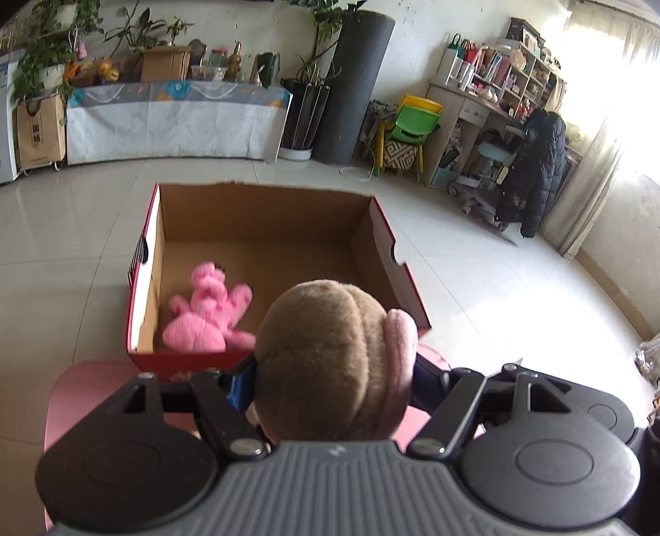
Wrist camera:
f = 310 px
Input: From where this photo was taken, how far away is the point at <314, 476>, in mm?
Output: Its depth is about 52 mm.
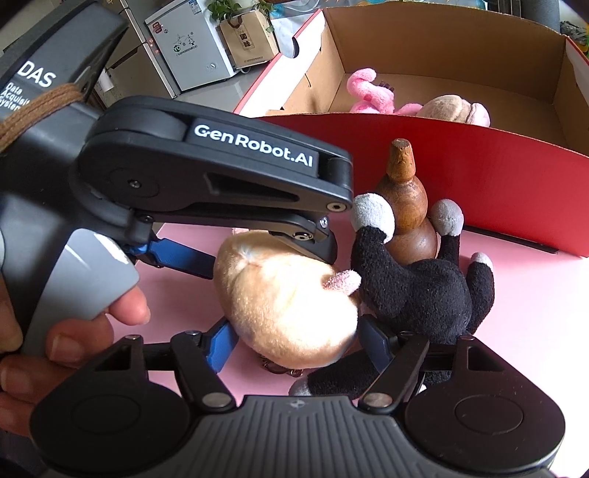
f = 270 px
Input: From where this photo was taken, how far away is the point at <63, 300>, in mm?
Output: Its depth is about 73 mm.
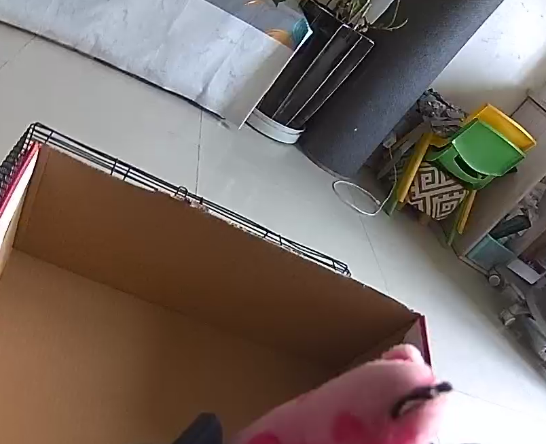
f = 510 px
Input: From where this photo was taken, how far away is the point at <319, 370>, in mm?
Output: Its depth is about 448 mm.
